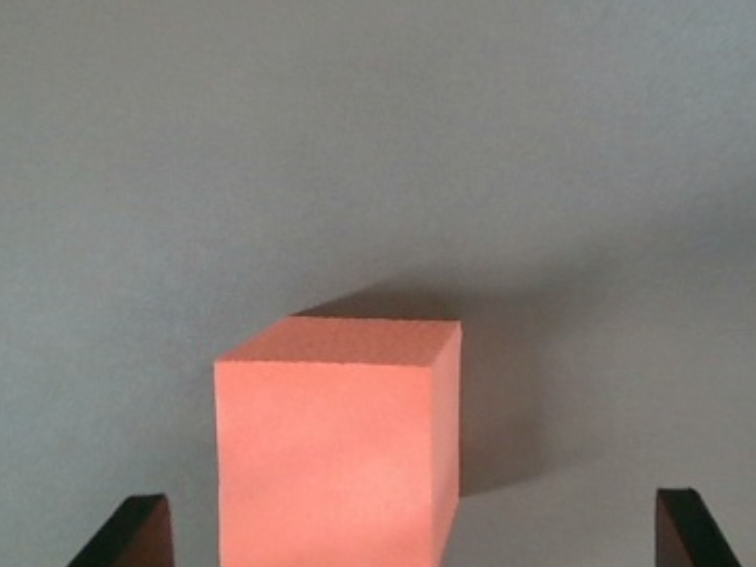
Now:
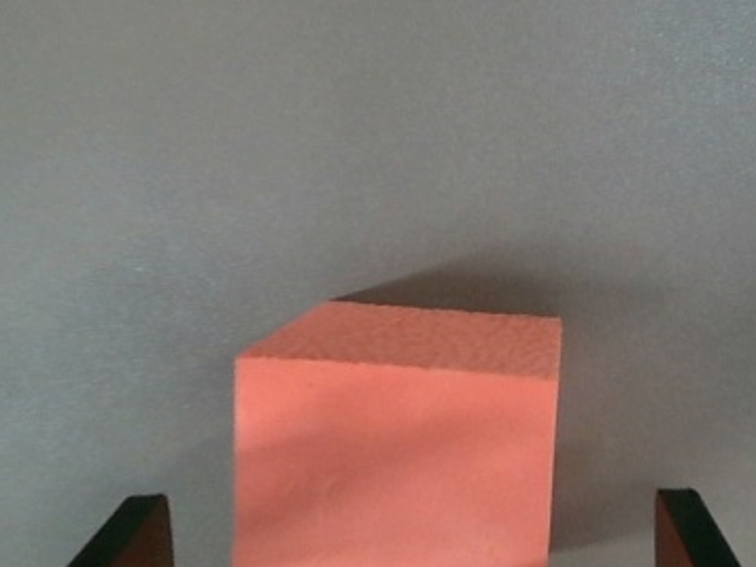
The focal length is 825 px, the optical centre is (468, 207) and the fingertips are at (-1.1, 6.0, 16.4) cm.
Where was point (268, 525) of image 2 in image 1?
[243, 484]
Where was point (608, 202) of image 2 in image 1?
[492, 231]
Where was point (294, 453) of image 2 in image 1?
[254, 425]
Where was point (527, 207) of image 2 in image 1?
[432, 238]
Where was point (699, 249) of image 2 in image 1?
[569, 260]
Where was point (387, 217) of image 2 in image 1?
[329, 251]
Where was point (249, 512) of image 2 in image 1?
[229, 476]
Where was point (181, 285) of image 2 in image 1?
[178, 309]
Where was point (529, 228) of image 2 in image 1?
[434, 254]
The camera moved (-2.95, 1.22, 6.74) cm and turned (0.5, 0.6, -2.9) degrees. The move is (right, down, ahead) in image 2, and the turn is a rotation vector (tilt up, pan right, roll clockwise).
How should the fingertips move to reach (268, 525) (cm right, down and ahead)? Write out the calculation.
Same point in image 1: (243, 484)
Lens distortion: small
Corrected for the turn = (243, 484) rotated by (-0.5, -0.6, 2.9) degrees = (219, 481)
Disparity in x = 219 − 268 = -49 px
Pixels from centre = 219 − 468 = -249 px
Depth = (focal length × move right − pixels from centre × move ahead) / disparity = (825 × (-2.95) − (-249) × 6.74) / (-49) = (-2433.75 − (-1678.26)) / (-49) = -755.49 / (-49) = 15.4 cm
Right of the camera = (x − centre x) × depth / focal length = (268 − 468) × 15.4 / 825 = -3.7 cm
Down from the camera = (y − centre y) × depth / focal length = (525 − 207) × 15.4 / 825 = 5.9 cm
Offset = (right, down, depth) − fingertips = (-3.7, 5.9, 15.4) − (-1.1, 6.0, 16.4) = (-2.6, -0.1, -1.0) cm
Is that point where the fingertips would close? maybe
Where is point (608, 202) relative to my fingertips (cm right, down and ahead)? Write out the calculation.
Same point in image 1: (492, 231)
Lens distortion: small
Corrected for the turn = (492, 231) rotated by (-0.5, -0.6, 2.9) degrees = (482, 239)
Disparity in x = 482 − 608 = -126 px
Pixels from centre = 482 − 468 = 14 px
Depth = (focal length × move right − pixels from centre × move ahead) / disparity = (825 × (-2.95) − 14 × 6.74) / (-126) = (-2433.75 − 94.36) / (-126) = -2528.11 / (-126) = 20.1 cm
Right of the camera = (x − centre x) × depth / focal length = (608 − 468) × 20.1 / 825 = 3.4 cm
Down from the camera = (y − centre y) × depth / focal length = (202 − 207) × 20.1 / 825 = -0.1 cm
Offset = (right, down, depth) − fingertips = (3.4, -0.1, 20.1) − (-1.1, 6.0, 16.4) = (4.5, -6.1, 3.7) cm
Is that point where the fingertips would close? no
